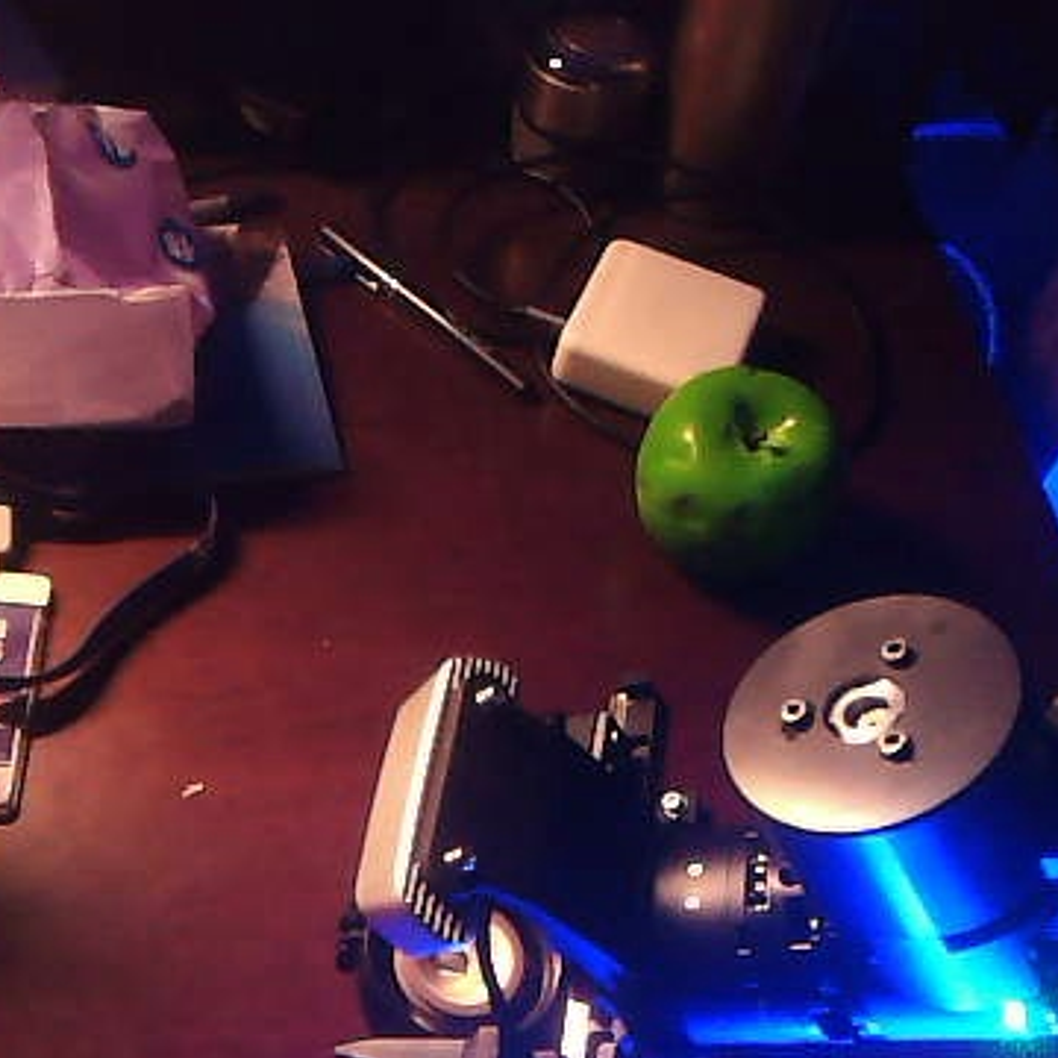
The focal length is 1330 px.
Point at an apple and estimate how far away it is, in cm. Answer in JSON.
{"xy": [739, 456], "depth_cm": 50.5}
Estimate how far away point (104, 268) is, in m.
0.505
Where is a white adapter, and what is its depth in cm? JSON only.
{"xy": [659, 321], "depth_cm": 59.7}
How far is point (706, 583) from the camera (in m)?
0.557
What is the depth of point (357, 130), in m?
0.699
